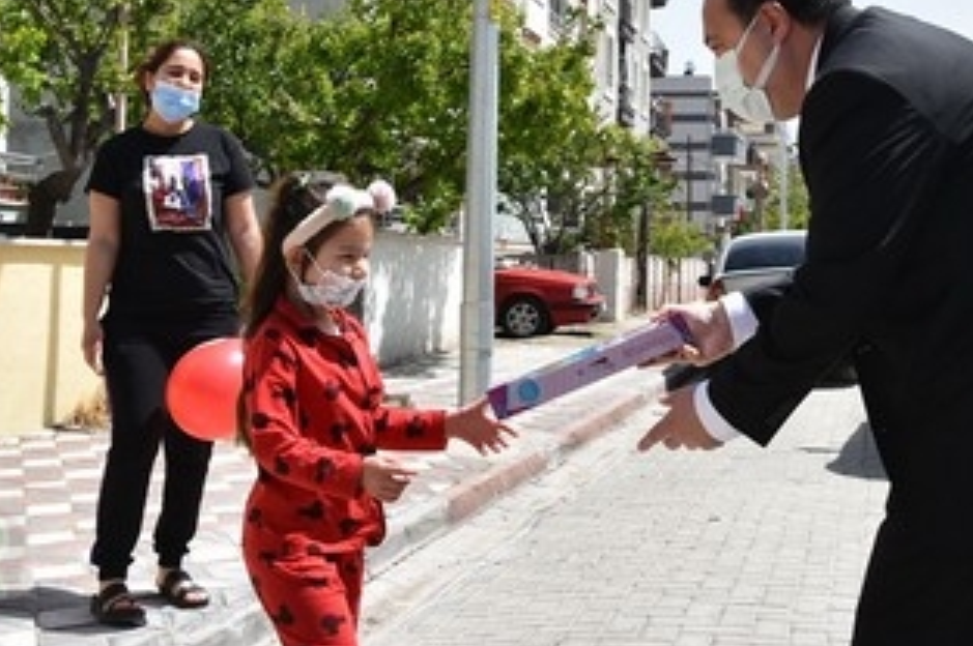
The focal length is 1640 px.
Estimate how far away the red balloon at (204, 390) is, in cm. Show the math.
Edges: (213, 339), (213, 443)
Real size ≈ 26.2 cm
Apparent size = 443 - 339 = 104 px
Distance = focal length · real size / apparent size = 1640 · 26.2 / 104 = 413.2 cm
